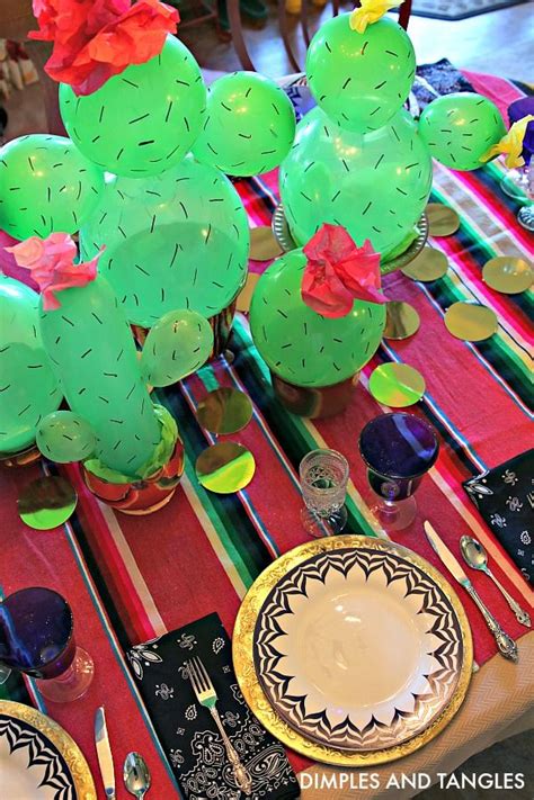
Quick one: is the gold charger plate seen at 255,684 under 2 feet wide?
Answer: yes
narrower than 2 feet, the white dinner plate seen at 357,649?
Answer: yes
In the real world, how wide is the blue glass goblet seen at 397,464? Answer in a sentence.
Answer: The blue glass goblet seen at 397,464 measures 0.3 feet across.
